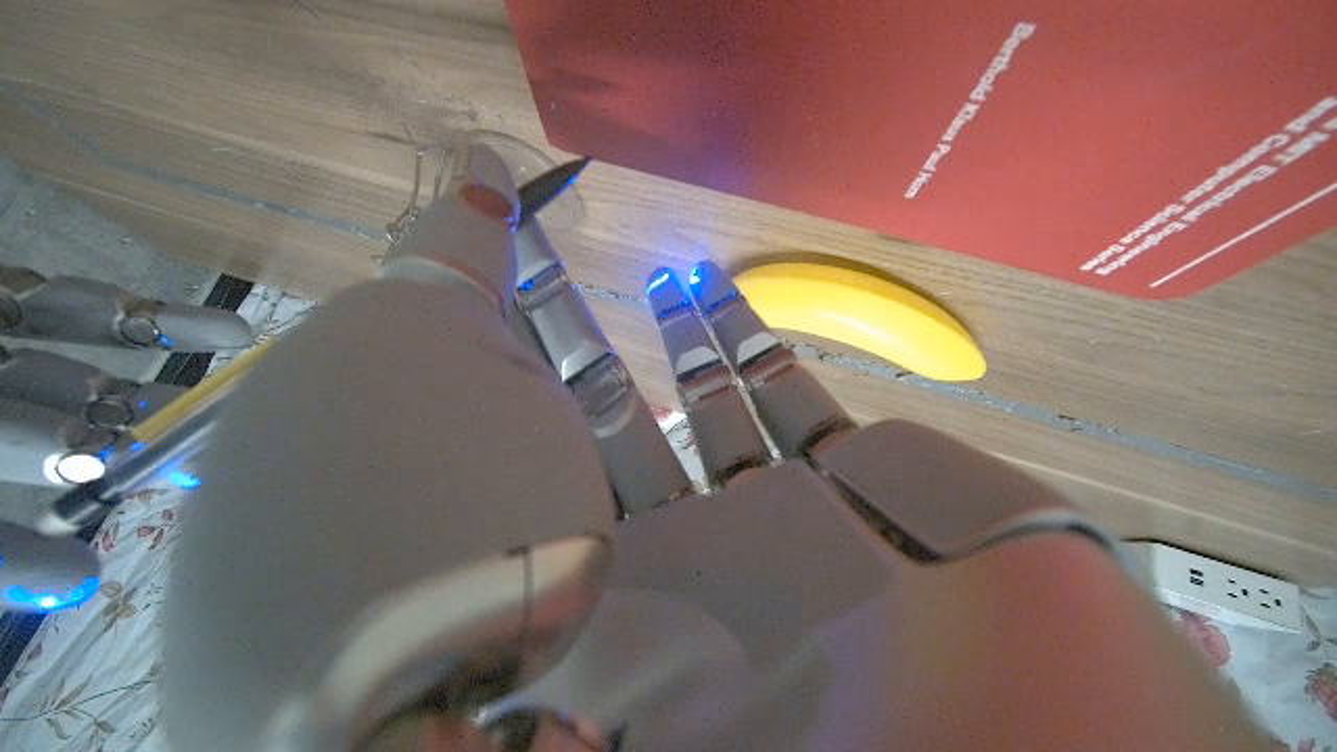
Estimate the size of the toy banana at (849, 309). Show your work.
Physical size ≈ 14.1 cm
Endpoints: (738, 274), (981, 351)
Size in the image = √((981 − 738)² + (351 − 274)²) = 255 px
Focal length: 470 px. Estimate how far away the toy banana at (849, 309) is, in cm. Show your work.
Depth = focal length × physical size / size in the image = 470 × 14.1 / 255 = 26.0 cm
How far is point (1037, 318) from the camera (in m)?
0.24
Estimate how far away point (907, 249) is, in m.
0.23
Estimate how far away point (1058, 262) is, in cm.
16.1
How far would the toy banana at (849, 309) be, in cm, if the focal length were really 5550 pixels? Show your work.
Depth = focal length × physical size / size in the image = 5550 × 14.1 / 255 = 306.9 cm
